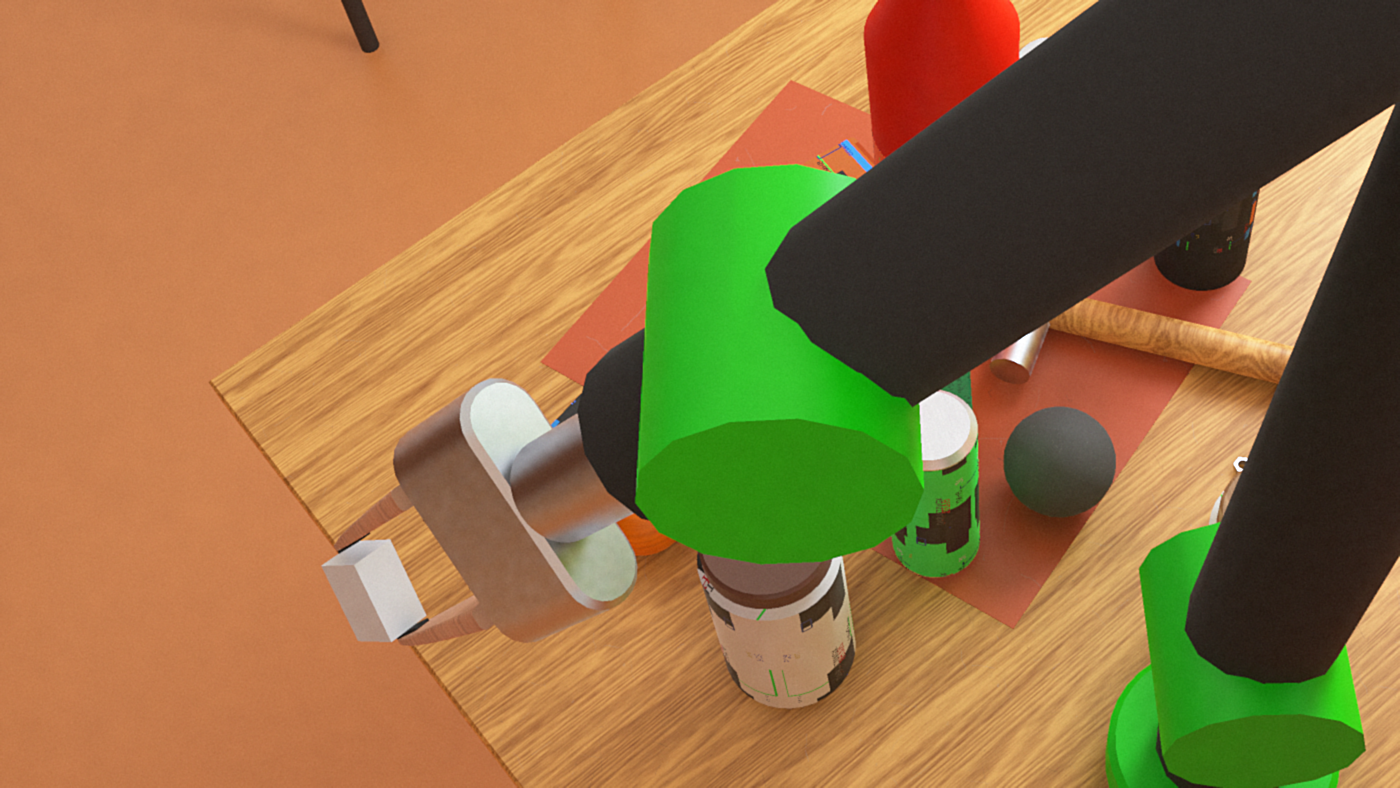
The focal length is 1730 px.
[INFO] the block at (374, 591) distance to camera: 79.0 centimeters
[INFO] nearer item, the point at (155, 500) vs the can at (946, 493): The can at (946, 493)
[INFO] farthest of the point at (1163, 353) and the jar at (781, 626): The point at (1163, 353)
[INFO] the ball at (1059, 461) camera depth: 101.2 centimeters
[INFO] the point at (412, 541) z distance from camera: 111.9 centimeters
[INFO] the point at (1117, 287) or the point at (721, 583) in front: The point at (721, 583)
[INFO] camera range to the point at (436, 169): 240.4 centimeters
